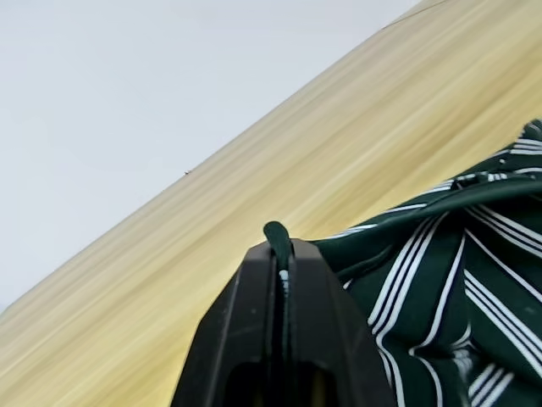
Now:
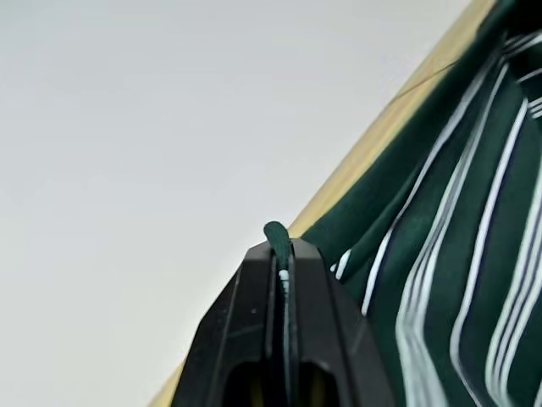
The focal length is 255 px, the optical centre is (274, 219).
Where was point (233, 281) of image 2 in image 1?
on the gripper
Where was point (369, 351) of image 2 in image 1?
on the gripper
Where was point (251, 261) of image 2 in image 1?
on the gripper
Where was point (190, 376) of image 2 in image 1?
on the gripper
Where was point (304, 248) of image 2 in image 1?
on the gripper
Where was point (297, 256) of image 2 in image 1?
on the gripper
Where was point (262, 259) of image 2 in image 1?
on the gripper
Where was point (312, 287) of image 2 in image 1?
on the gripper
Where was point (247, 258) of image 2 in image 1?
on the gripper
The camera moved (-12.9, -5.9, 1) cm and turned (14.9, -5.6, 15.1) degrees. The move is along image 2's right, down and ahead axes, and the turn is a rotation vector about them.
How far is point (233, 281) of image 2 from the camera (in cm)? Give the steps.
In image 1: it moves with the camera, so can't triangulate
Depth ≈ 6.8 cm
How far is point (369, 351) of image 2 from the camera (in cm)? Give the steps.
In image 1: it moves with the camera, so can't triangulate
Depth ≈ 5.5 cm
